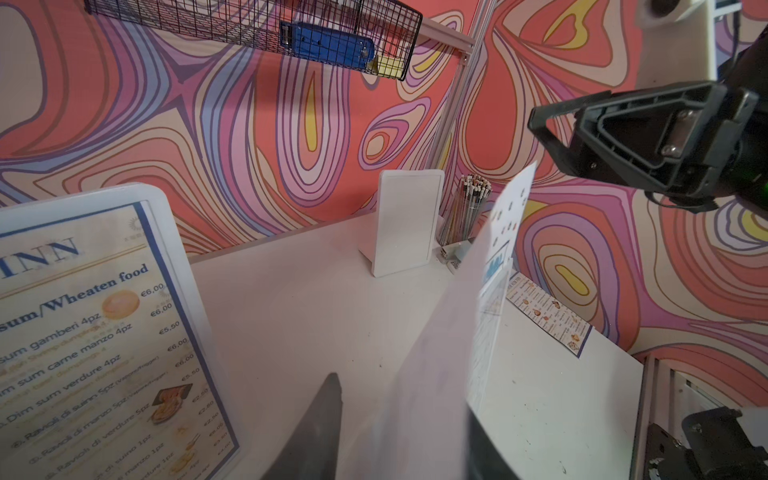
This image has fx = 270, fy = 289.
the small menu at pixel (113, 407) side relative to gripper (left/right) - left
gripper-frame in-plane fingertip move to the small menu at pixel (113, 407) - left by 19 cm, down by 10 cm
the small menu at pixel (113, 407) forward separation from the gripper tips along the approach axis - 6 cm
